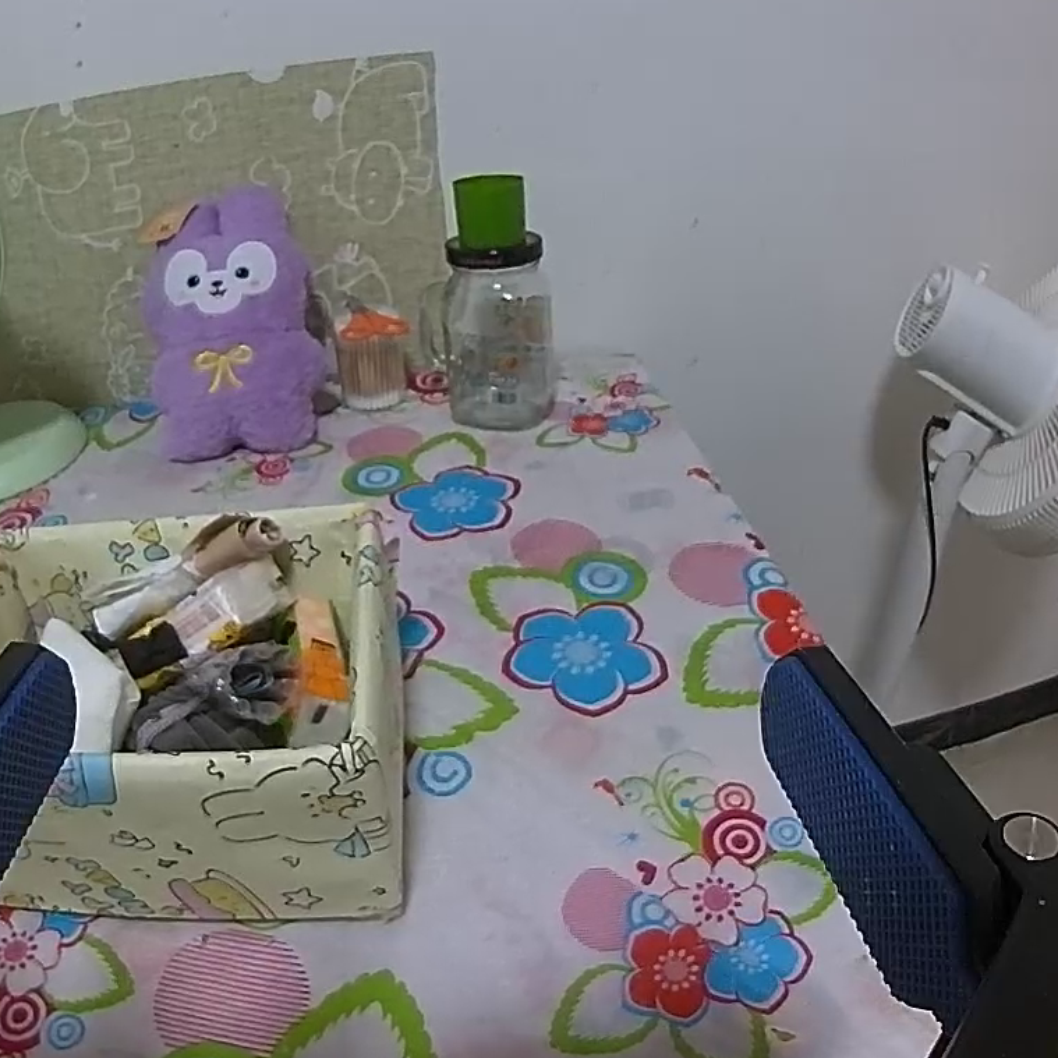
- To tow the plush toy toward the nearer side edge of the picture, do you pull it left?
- yes
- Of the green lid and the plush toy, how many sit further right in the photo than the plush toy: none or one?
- one
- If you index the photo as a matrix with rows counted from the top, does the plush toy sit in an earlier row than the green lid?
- no
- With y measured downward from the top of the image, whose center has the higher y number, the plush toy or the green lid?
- the plush toy
